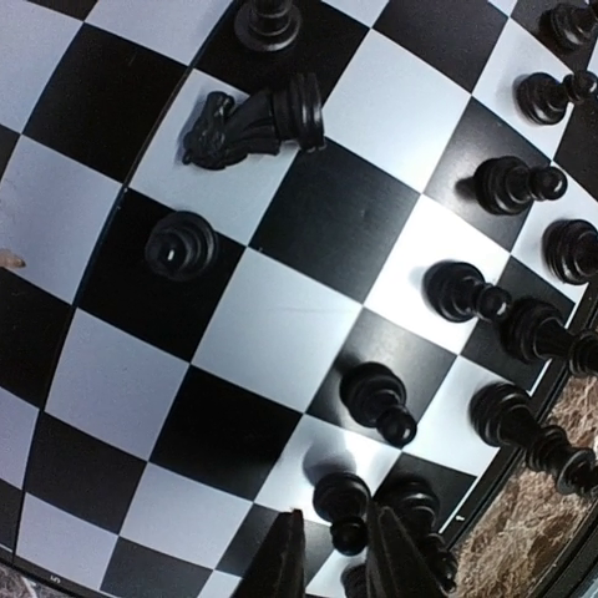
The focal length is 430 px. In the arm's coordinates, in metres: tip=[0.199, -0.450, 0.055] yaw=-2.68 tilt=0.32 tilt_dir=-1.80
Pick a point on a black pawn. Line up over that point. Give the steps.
Black pawn: at (343, 498)
Spot straight below the gripper: (335, 524)
Gap right in the image ≈ 0.005 m
Gap up in the image ≈ 0.001 m
Image right, in the arm's axes = (cos(yaw), sin(yaw)) = (cos(-2.68), sin(-2.68)) = (-0.895, -0.445)
Image up, in the arm's axes = (-sin(yaw), cos(yaw)) = (0.445, -0.895)
Move = gap right · image right + gap up · image up = 0.005 · (-0.895, -0.445) + 0.001 · (0.445, -0.895) = (-0.004, -0.003) m
Goal = tip + move = (0.199, -0.450) + (-0.004, -0.003) = (0.195, -0.453) m
Length of the move = √((-0.004)² + (-0.003)²) = 0.005 m
Lined up before the move (within 0.02 m)? 0.005 < 0.02, so yes
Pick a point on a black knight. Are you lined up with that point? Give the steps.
Black knight: at (252, 122)
Spot straight below the gripper: (335, 524)
Gap right in the image ≈ -0.014 m
Gap up in the image ≈ 0.091 m
Image right, in the arm's axes = (cos(yaw), sin(yaw)) = (cos(-2.68), sin(-2.68)) = (-0.895, -0.445)
Image up, in the arm's axes = (-sin(yaw), cos(yaw)) = (0.445, -0.895)
Move = gap right · image right + gap up · image up = -0.014 · (-0.895, -0.445) + 0.091 · (0.445, -0.895) = (0.053, -0.075) m
Goal = tip + move = (0.199, -0.450) + (0.053, -0.075) = (0.252, -0.525) m
Length of the move = √(0.053² + (-0.075)²) = 0.092 m
Lined up (within 0.02 m)? 0.092 ≥ 0.02, so no
